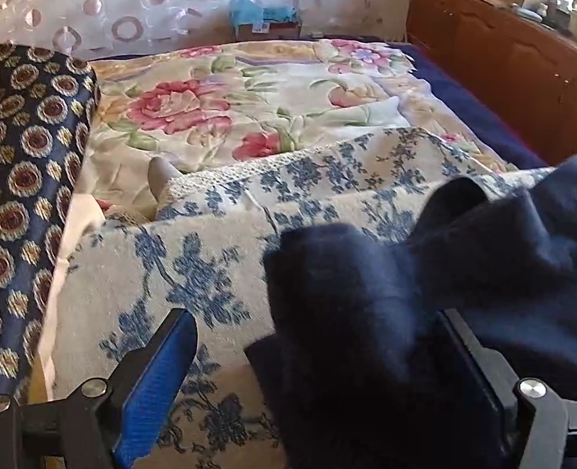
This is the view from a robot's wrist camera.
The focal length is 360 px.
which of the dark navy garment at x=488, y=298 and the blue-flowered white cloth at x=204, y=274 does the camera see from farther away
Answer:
The blue-flowered white cloth is more distant.
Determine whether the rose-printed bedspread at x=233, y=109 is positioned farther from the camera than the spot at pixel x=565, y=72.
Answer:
no
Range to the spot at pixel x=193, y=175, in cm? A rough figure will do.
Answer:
The depth is 56 centimeters.
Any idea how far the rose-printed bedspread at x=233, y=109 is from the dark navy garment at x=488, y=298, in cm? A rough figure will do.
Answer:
~84 centimeters
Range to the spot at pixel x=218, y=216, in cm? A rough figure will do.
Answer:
Depth: 22 centimeters.
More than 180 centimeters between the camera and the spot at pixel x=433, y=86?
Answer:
no
